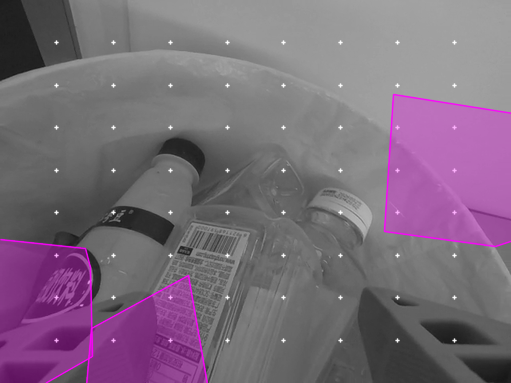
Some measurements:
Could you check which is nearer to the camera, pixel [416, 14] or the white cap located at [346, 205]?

The white cap located at [346, 205], I think.

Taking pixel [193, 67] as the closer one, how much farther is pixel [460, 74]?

Roughly 0.197 meters.

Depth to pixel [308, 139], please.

I'd say 0.187 meters.

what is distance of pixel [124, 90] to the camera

Depth: 0.150 meters.

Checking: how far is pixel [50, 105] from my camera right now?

Approximately 0.130 meters.

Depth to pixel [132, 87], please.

The camera is 0.151 meters from pixel [132, 87].

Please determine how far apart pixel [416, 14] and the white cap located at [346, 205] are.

Roughly 0.247 meters in a straight line.

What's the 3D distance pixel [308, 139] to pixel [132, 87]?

Best guess: 0.101 meters.

